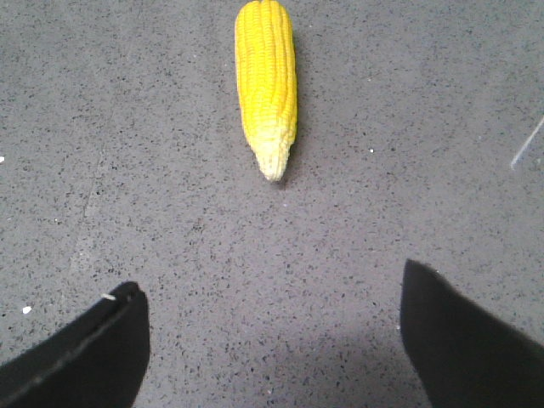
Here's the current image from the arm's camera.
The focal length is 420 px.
Q: How far left/right, up/down and in/out from the fingertips is the corn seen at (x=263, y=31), in inches? No need to be exact.
A: Approximately 0 in left, 3 in up and 11 in forward.
